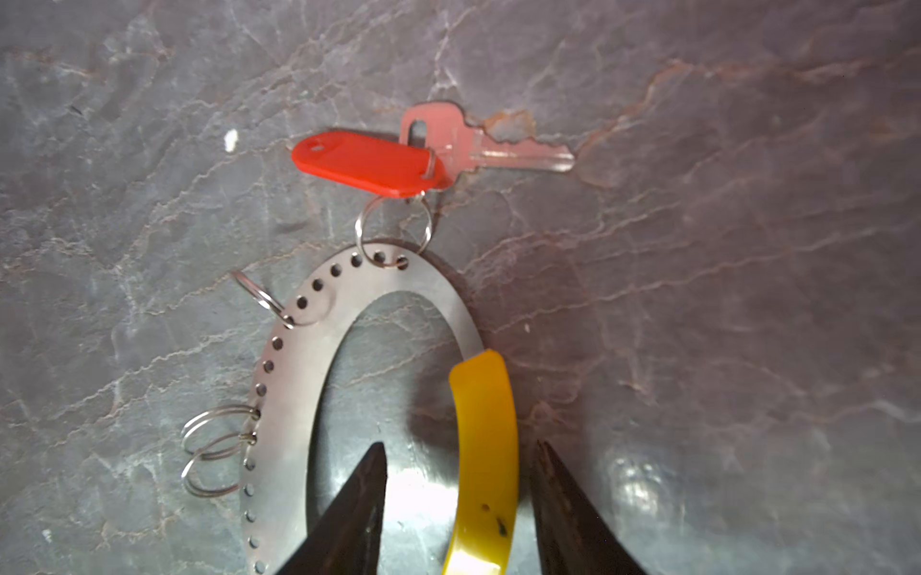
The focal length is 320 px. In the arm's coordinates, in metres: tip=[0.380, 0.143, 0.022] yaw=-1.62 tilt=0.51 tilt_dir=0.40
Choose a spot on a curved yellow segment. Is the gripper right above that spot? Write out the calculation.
Curved yellow segment: pixel (481, 388)
Going straight down, the gripper lands at: (453, 458)
Error right in the picture ≈ 0.008 m
Error up in the picture ≈ 0.020 m
Picture right, in the arm's axes = (cos(yaw), sin(yaw)) = (cos(-1.62), sin(-1.62)) = (-0.049, -0.999)
Picture up, in the arm's axes = (-sin(yaw), cos(yaw)) = (0.999, -0.049)
Move = error right · picture right + error up · picture up = 0.008 · (-0.049, -0.999) + 0.020 · (0.999, -0.049) = (0.020, -0.009) m
New position = tip + move = (0.380, 0.143) + (0.020, -0.009) = (0.400, 0.134) m
Length of the move = √(0.020² + (-0.009)²) = 0.022 m
Lined up (within 0.02 m)? 0.022 ≥ 0.02, so no
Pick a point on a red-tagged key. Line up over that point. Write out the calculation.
Red-tagged key: pixel (388, 168)
Going straight down, the gripper lands at: (453, 458)
Error right in the picture ≈ -0.017 m
Error up in the picture ≈ 0.080 m
Picture right, in the arm's axes = (cos(yaw), sin(yaw)) = (cos(-1.62), sin(-1.62)) = (-0.049, -0.999)
Picture up, in the arm's axes = (-sin(yaw), cos(yaw)) = (0.999, -0.049)
Move = error right · picture right + error up · picture up = -0.017 · (-0.049, -0.999) + 0.080 · (0.999, -0.049) = (0.081, 0.013) m
New position = tip + move = (0.380, 0.143) + (0.081, 0.013) = (0.461, 0.156) m
Length of the move = √(0.081² + 0.013²) = 0.082 m
Already lined up (within 0.02 m)? 0.082 ≥ 0.02, so no
